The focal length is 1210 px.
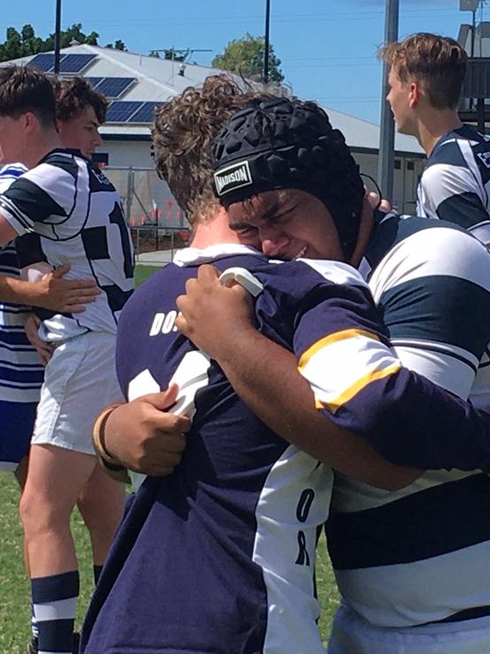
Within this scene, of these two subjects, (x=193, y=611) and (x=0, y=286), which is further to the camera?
(x=0, y=286)

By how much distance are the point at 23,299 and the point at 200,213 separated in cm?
228

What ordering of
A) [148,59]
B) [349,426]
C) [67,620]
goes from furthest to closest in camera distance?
[148,59] > [67,620] > [349,426]

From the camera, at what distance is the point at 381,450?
1.81 meters

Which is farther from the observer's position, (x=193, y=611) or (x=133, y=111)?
(x=133, y=111)

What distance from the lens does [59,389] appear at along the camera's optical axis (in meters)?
4.34

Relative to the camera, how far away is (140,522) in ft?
6.74

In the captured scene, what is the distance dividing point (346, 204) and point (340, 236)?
56mm

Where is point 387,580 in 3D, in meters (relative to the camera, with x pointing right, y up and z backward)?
(0.24, -0.43, -2.04)

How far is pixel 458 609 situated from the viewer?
2.02 m

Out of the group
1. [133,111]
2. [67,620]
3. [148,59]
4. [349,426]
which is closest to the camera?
[349,426]

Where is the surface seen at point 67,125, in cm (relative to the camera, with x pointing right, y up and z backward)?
(-77, 87, -522)

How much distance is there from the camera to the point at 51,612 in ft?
13.9

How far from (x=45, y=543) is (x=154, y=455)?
2373mm

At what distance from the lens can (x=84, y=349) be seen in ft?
14.4

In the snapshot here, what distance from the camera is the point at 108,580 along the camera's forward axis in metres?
2.08

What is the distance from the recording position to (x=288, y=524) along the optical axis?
1942 millimetres

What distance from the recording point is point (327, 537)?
2.19m

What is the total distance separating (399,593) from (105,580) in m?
0.50

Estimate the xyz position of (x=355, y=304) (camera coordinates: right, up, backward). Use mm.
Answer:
(170, 35, -1856)

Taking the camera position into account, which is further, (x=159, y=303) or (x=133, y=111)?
(x=133, y=111)

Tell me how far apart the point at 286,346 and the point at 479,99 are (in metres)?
25.2

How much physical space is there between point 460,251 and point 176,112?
66 cm
